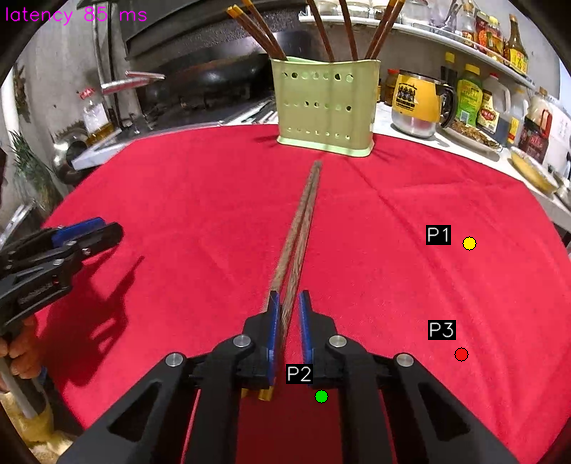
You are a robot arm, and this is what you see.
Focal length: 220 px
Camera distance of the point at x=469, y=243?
15.6 centimeters

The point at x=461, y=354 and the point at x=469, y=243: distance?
11.1 centimeters

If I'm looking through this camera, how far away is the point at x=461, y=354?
9.6 centimeters

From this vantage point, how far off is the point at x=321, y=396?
9.6 centimeters

